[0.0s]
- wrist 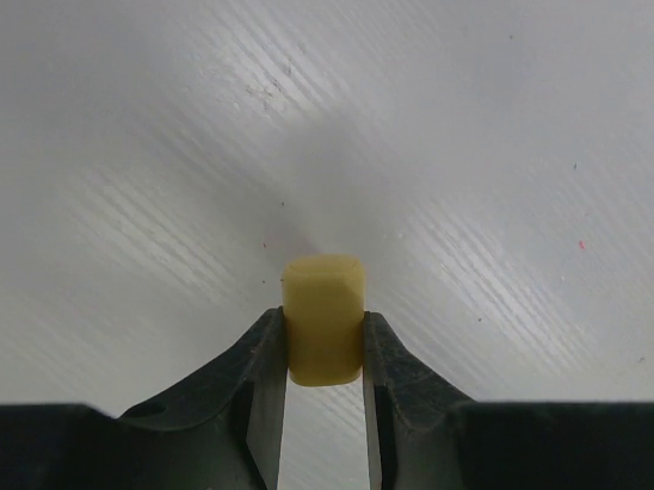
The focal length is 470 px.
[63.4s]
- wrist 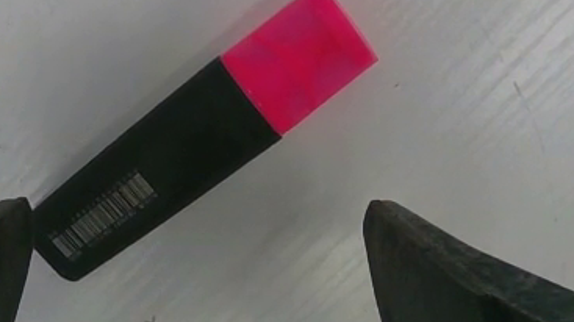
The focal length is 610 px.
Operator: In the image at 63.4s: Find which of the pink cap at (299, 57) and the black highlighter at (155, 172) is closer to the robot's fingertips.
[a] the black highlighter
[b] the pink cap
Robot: a
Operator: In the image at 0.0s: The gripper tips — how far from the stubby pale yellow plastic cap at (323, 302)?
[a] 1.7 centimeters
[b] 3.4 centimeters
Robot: a
